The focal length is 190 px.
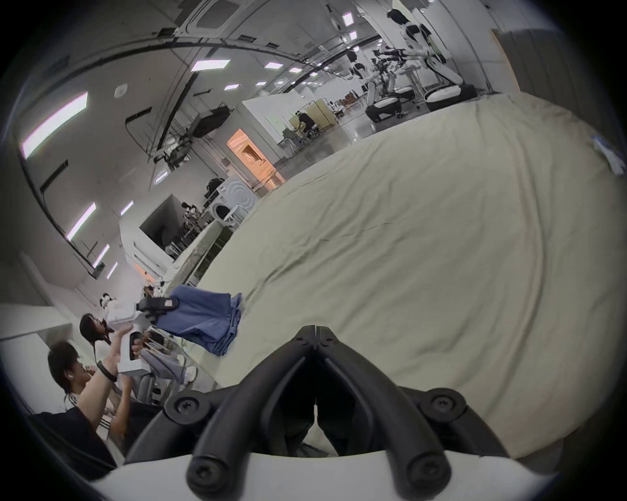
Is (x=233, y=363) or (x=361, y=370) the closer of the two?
(x=361, y=370)

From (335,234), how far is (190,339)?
1.479 ft

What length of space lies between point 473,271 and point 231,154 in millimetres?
9067

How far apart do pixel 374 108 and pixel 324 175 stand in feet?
10.844

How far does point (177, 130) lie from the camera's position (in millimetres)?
5056

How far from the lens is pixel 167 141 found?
15.991 feet

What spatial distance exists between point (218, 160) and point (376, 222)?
8.654m

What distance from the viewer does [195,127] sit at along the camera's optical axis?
15.662ft

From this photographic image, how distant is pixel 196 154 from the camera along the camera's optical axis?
6.430 meters

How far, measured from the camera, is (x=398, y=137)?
1.991 feet

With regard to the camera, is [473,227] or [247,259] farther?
[247,259]

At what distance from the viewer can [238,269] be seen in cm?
66.0

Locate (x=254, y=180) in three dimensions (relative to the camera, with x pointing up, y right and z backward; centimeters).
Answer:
(318.2, -264.9, -782.6)

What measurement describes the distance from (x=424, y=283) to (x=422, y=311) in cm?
3.9

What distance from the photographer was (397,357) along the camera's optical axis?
6.80 inches

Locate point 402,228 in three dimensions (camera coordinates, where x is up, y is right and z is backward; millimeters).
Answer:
(40, 156, -300)

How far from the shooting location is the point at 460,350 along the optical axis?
132 millimetres

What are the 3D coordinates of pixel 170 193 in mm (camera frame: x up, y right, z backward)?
(2276, -5624, -5735)

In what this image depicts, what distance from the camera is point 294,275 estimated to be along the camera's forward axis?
0.404 meters

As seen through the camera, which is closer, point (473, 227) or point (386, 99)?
point (473, 227)

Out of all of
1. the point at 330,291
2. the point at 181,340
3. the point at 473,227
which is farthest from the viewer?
the point at 181,340

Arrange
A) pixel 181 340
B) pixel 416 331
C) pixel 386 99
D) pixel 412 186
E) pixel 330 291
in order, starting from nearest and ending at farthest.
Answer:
pixel 416 331 < pixel 330 291 < pixel 412 186 < pixel 181 340 < pixel 386 99

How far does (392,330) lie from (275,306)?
0.246 meters
